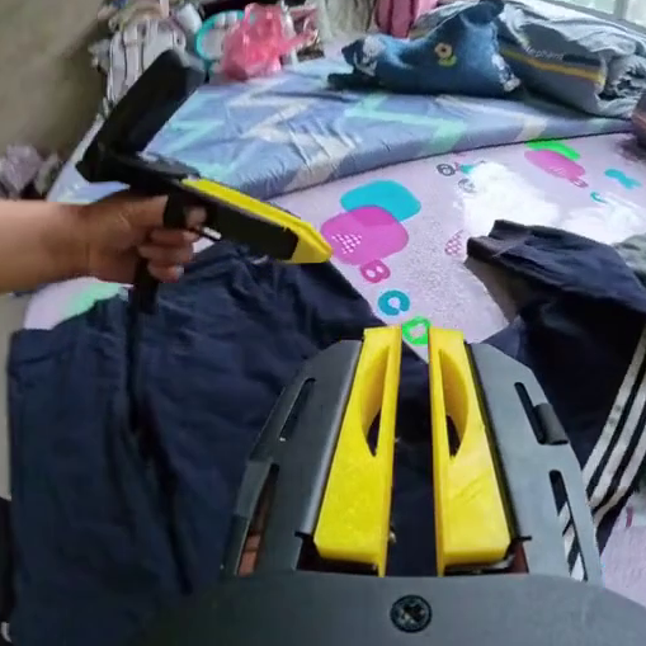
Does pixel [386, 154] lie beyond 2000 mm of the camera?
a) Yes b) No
b
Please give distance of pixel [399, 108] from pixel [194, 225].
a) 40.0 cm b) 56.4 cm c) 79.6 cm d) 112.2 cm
c
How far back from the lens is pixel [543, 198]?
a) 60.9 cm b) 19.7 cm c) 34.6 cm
a
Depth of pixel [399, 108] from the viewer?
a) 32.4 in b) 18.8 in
a
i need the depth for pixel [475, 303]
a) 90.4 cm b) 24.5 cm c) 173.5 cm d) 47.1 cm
d
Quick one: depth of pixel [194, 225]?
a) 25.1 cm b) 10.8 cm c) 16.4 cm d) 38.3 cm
a
